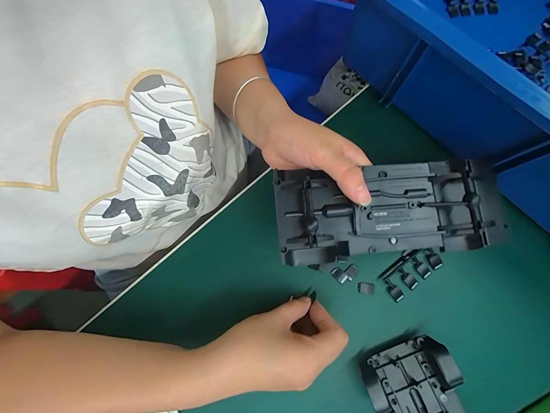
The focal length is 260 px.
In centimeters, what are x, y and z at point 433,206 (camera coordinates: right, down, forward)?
(12.6, 0.0, 20.3)

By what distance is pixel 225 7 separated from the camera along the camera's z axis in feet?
0.755

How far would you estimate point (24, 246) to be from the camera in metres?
0.165

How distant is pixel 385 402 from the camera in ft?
0.710

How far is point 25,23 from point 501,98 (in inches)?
12.08

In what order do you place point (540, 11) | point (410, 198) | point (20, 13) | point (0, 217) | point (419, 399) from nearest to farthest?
point (20, 13) → point (0, 217) → point (410, 198) → point (419, 399) → point (540, 11)

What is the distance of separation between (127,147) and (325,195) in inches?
5.82

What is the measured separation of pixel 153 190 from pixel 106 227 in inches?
1.68

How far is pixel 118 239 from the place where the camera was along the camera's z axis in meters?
0.208

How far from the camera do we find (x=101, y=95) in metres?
0.161

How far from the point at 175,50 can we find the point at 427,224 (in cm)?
22.6

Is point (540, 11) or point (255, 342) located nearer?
point (255, 342)

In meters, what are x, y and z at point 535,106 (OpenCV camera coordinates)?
(0.187, -0.072, 0.184)

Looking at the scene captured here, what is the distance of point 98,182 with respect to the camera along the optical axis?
0.582 ft

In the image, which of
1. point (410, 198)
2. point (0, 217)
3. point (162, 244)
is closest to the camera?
point (0, 217)

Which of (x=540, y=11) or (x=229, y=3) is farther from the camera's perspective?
(x=540, y=11)

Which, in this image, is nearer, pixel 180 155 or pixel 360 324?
pixel 180 155

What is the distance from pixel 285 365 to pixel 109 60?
23.2cm

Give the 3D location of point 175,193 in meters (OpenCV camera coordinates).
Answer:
(-0.083, -0.011, 0.215)

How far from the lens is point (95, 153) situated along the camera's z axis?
0.563 feet

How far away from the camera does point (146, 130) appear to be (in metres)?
0.185

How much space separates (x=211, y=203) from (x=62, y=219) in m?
0.140

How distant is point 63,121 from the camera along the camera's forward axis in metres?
0.155
